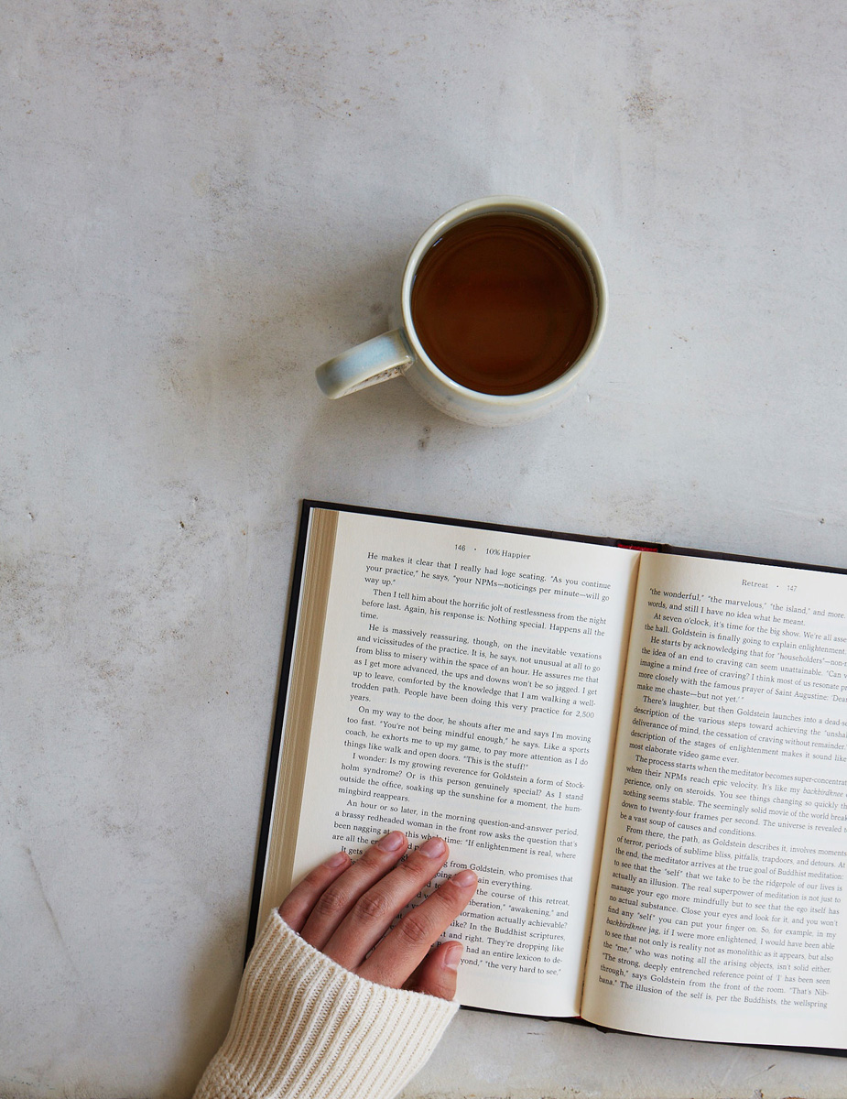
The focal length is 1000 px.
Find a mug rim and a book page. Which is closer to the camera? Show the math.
Mug rim: pixel (505, 208), depth ≈ 42.7 cm
Book page: pixel (474, 732), depth ≈ 47.9 cm
Depths: 42.7 < 47.9
Answer: mug rim
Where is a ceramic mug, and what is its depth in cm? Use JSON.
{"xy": [490, 313], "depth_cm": 44.4}
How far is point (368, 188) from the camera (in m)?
0.482
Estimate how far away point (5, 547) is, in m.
0.489
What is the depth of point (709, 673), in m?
0.470
